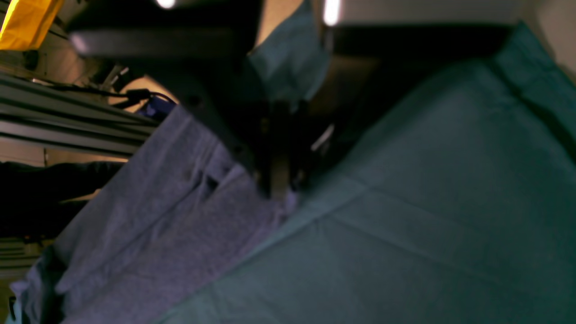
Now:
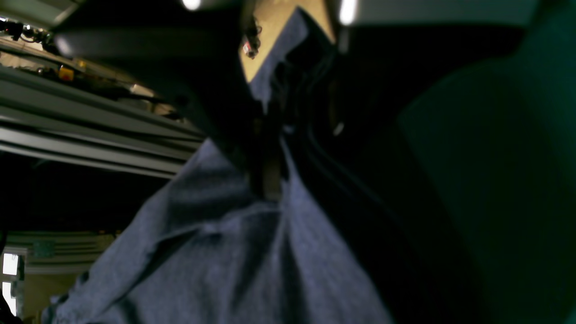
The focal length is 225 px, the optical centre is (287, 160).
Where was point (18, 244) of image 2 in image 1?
out of view
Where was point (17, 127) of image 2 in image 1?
[12, 117]
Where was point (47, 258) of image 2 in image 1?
out of view
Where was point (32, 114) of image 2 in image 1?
[21, 106]
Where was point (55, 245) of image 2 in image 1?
out of view
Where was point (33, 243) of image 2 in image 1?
out of view
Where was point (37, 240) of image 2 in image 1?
out of view
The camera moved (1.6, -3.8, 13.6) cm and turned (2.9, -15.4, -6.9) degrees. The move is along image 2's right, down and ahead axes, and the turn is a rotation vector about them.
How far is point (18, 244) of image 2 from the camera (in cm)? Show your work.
Same point in image 1: out of view, so can't triangulate
Depth by eye ≈ 65.8 cm
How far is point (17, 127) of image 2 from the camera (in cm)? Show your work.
Same point in image 1: (12, 117)
Lens distortion: too large to triangulate
Depth by eye ≈ 21.6 cm
